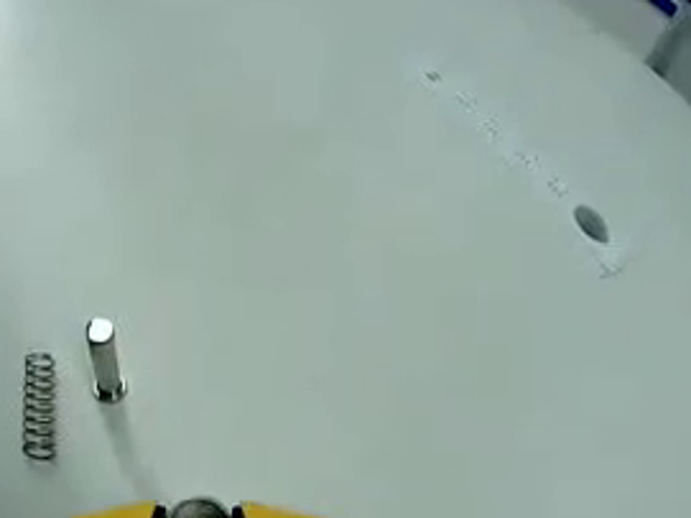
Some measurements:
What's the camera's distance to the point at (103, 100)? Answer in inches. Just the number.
14.7
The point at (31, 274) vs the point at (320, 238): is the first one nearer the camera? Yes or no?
Yes.
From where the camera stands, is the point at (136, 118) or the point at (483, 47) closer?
point at (136, 118)
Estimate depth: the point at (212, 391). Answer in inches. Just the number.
10.1
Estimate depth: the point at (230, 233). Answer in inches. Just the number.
12.7
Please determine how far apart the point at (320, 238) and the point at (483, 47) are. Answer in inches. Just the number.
16.2
